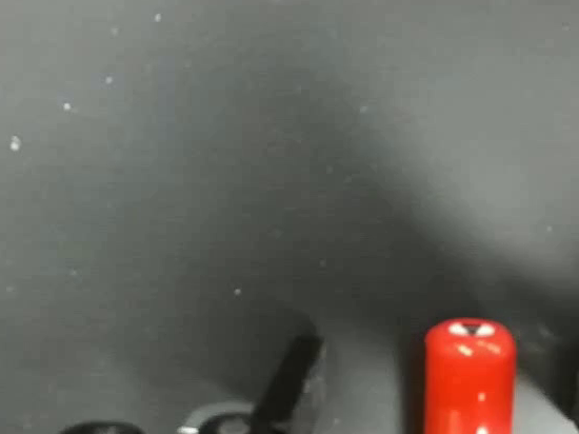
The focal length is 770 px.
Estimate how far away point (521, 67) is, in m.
0.15
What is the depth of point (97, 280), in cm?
16.1
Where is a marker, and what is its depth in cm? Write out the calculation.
Location: (468, 420)
Edge pixels: (424, 432), (512, 433)
Size in the image = sqrt((512 - 424)^2 + (433 - 432)^2) = 88 px
Physical size ≈ 1.8 cm
Distance = focal length * physical size / size in the image = 770 * 1.8 / 88 = 15.8 cm
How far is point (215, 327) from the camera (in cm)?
16.4
